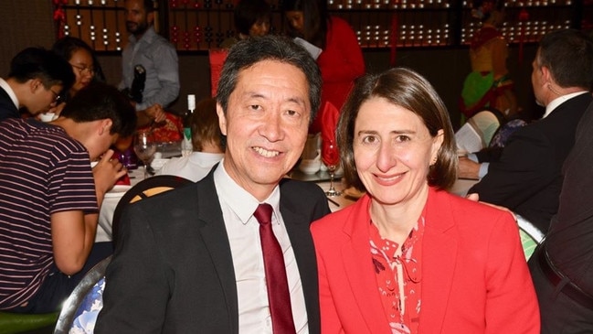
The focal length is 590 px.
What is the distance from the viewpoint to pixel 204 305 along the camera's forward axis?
1.47 m

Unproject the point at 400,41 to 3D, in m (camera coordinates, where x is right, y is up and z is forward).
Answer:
(1.55, 1.86, 8.77)

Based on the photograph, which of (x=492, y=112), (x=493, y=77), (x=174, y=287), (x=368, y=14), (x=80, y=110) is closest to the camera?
(x=174, y=287)

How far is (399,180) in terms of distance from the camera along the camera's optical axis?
161cm

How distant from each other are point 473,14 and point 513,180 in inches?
203

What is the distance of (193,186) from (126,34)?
653cm

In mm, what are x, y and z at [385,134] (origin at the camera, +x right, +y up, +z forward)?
(241, 87, 1600)

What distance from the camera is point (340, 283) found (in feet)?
5.43

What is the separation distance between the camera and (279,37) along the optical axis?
65.4 inches

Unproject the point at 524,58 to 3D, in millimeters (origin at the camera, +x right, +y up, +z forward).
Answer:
(3585, 1713, 9281)

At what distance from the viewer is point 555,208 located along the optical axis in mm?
2801

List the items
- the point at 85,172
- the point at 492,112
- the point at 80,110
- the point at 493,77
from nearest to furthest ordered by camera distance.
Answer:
the point at 85,172
the point at 80,110
the point at 492,112
the point at 493,77

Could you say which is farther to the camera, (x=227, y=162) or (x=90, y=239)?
(x=90, y=239)

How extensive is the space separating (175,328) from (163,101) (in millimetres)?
4250

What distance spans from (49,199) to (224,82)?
1.16m

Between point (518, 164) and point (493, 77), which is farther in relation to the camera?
point (493, 77)

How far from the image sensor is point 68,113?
2.90 metres

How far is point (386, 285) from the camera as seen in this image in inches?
64.9

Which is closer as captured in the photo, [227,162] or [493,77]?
[227,162]

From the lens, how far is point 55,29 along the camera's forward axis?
6.95 meters

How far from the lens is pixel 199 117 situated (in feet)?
9.49

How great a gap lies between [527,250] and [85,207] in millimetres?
1715
